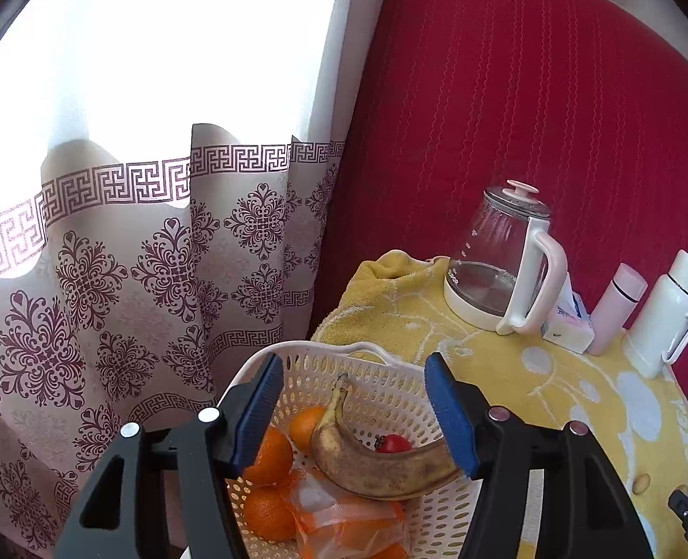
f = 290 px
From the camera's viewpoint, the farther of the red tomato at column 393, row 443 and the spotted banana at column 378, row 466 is the red tomato.
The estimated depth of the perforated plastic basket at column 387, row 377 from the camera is 21.1 centimeters.
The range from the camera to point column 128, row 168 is 24.1 centimeters.
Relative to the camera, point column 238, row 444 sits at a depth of 6.7 centimeters.
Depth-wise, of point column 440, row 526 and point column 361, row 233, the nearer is point column 440, row 526.
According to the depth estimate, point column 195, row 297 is 35.8 centimeters from the camera.
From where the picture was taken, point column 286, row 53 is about 42.5 centimeters away.
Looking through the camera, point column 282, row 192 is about 50.9 centimeters away.
